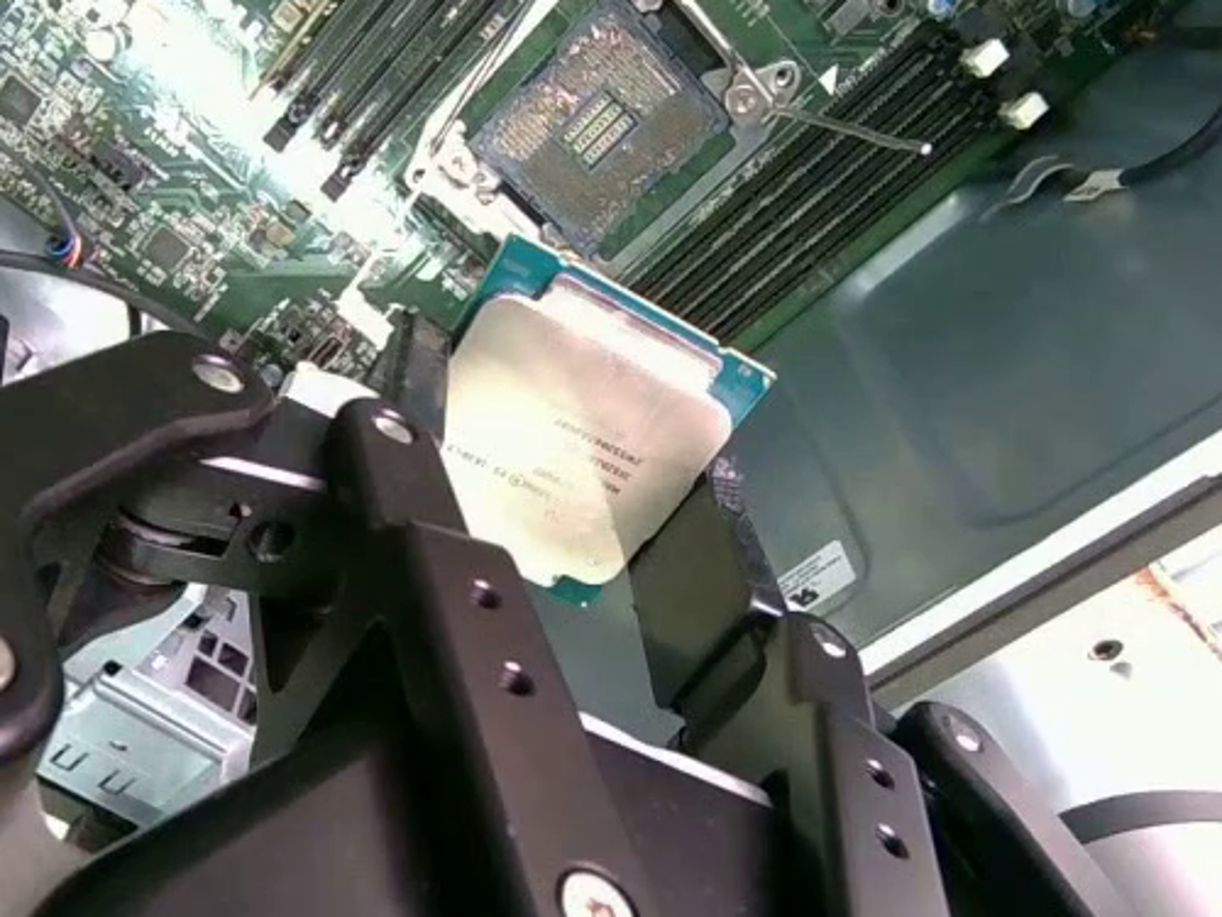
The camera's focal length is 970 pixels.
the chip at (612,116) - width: 5.9 centimetres
